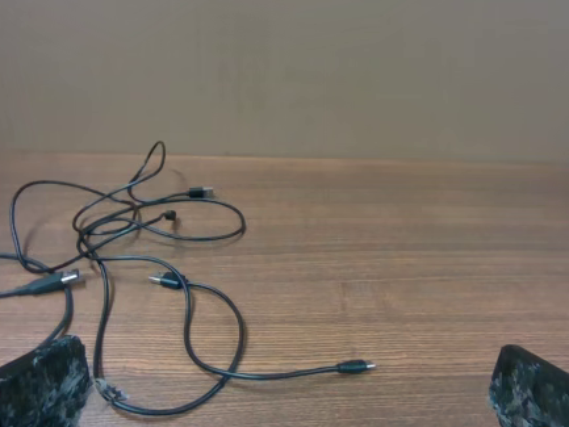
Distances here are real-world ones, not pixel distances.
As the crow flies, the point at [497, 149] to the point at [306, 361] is 49.1 cm.
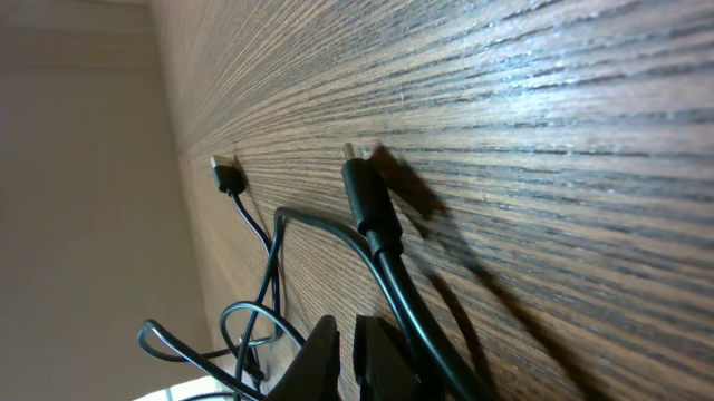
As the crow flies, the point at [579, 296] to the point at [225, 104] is 19.9 cm.
